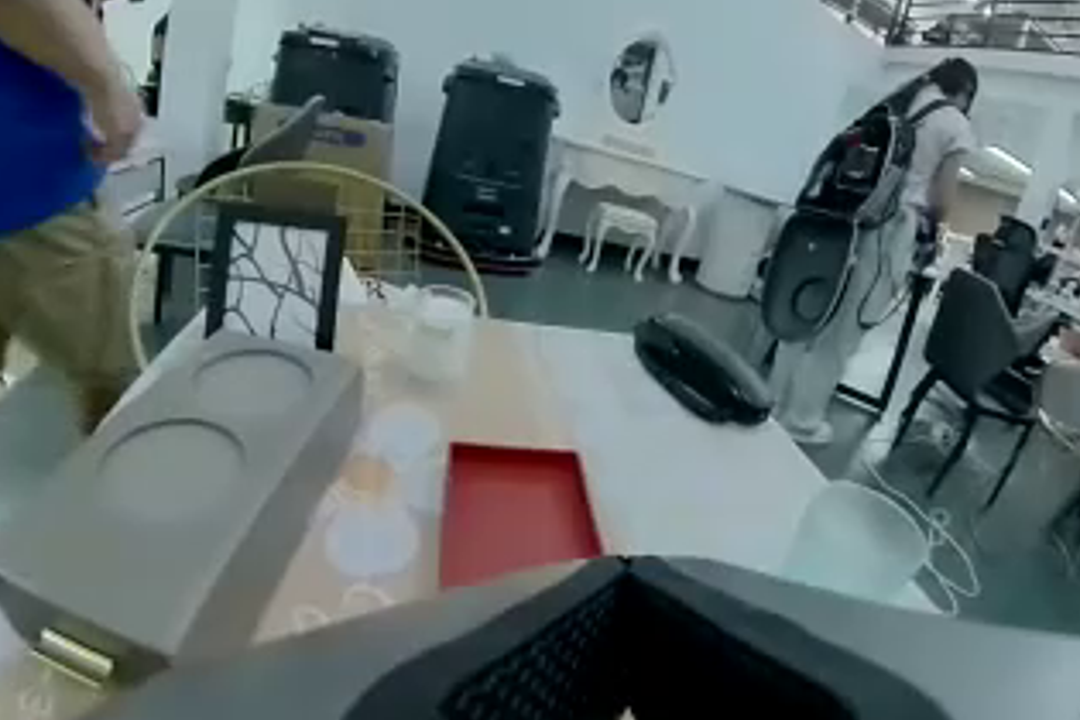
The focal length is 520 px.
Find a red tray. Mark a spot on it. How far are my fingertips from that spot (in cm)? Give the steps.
Where the fingertips would meet: at (654, 546), depth ≈ 11.0 cm
Red tray: at (522, 516), depth ≈ 34.3 cm
Ahead = object depth - fingertip depth = 34.3 - 11.0 = 23.3 cm
Right of the fingertips ≈ -7.5 cm
Down from the fingertips ≈ 9.1 cm
Total distance = √(ahead² + right² + down²) = √(23.3² + (-7.5)² + 9.1²) = 26.1 cm
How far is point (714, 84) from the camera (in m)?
3.352
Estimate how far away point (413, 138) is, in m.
2.696
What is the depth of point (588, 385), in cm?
53.7
